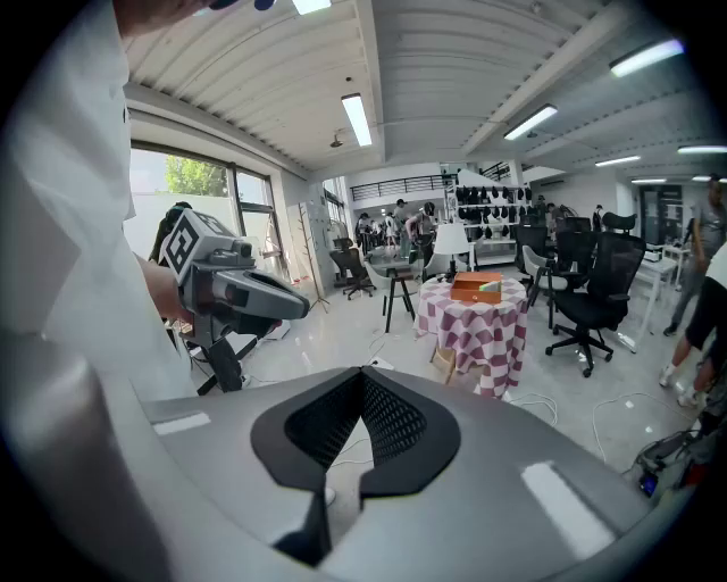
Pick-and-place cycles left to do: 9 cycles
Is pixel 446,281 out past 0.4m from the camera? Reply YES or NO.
YES
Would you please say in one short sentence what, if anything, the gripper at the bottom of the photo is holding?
The gripper is not holding anything.
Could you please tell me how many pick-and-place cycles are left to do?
9 cycles
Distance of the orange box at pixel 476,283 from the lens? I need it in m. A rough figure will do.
0.8m
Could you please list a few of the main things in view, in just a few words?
Office chairs, table, lamp, box, shelves, people, windows
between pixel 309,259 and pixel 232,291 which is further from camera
pixel 309,259
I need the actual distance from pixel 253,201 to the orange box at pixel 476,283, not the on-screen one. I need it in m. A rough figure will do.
3.4m
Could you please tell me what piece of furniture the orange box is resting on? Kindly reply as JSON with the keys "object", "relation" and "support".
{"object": "orange box", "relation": "on", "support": "table with a checkered cloth"}
